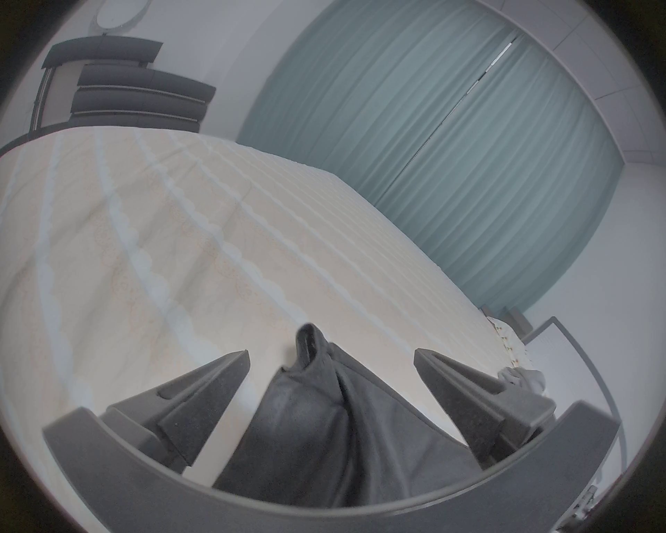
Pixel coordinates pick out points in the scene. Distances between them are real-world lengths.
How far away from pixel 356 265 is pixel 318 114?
1.593 m

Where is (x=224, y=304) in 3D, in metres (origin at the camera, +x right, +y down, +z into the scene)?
(-0.078, 0.028, 0.117)

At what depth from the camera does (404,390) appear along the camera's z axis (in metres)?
0.155

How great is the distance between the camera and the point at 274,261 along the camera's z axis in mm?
183

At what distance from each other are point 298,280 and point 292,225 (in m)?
0.110

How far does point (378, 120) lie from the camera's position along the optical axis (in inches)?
43.44

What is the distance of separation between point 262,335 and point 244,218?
148mm

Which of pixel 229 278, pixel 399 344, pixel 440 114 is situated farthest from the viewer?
pixel 440 114

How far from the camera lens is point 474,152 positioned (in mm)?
939

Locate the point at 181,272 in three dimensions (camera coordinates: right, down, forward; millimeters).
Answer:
(-112, 4, 109)

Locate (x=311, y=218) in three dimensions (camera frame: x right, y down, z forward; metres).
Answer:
(-0.039, -0.088, 0.323)

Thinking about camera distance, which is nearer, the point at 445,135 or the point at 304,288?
the point at 304,288

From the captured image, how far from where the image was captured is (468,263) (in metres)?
1.223

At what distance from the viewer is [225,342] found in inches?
3.90

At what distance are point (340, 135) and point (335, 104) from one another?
0.293 metres

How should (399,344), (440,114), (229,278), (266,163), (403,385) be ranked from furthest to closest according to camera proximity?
(440,114) > (266,163) > (399,344) > (403,385) > (229,278)

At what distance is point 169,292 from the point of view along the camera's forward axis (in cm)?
9.4

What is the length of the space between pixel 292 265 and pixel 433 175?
1.373m

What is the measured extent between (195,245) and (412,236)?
142.2cm

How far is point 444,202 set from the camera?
1154mm

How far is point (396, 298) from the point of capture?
0.972 feet

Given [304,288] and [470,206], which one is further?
[470,206]

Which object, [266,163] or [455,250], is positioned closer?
[266,163]
